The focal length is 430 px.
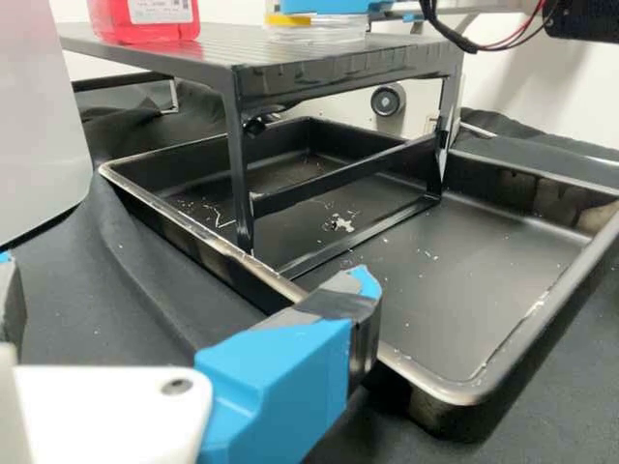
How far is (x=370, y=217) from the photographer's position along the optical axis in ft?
1.281

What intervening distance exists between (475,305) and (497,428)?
0.092 metres

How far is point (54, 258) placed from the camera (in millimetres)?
327

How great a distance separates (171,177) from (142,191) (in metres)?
0.087

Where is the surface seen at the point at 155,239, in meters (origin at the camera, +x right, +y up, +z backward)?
(-0.124, -0.005, -0.353)

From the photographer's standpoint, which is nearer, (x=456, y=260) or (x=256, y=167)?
(x=456, y=260)

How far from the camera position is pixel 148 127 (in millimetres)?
635

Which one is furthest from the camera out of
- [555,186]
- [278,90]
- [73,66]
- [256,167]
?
[73,66]

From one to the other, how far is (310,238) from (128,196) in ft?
0.502

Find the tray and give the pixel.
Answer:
[503,386]

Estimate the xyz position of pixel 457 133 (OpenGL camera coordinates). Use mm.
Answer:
(206, 136, -595)

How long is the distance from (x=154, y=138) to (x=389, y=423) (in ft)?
1.664

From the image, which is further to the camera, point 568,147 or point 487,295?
point 568,147

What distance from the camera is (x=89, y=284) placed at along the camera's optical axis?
29.7cm

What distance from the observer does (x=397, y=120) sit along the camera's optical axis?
1.734ft

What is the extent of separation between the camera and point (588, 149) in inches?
21.13

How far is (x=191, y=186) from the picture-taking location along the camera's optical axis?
445 mm

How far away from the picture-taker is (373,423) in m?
0.209
